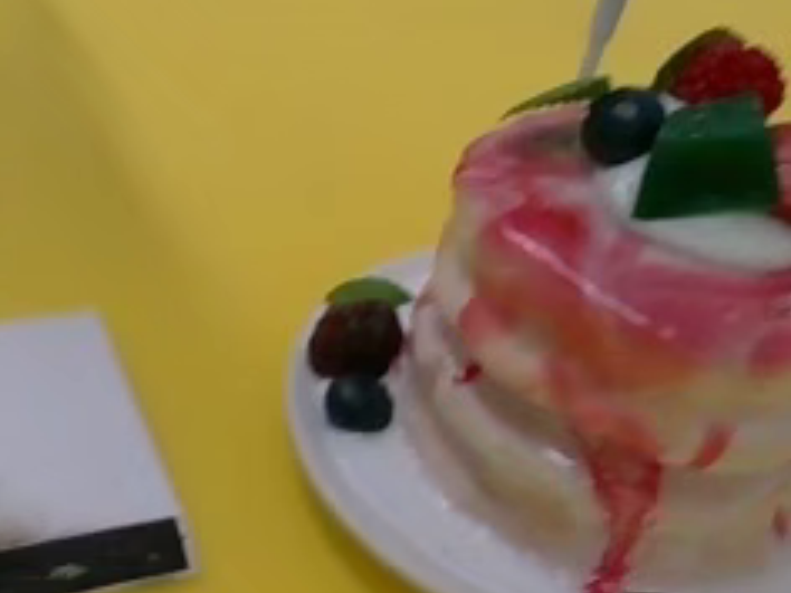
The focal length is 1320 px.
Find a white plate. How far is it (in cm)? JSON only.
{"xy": [373, 480], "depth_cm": 25.3}
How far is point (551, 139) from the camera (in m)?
0.236
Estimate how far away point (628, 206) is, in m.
0.214
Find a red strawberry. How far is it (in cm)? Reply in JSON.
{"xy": [722, 68], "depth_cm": 22.6}
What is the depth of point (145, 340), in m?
0.294
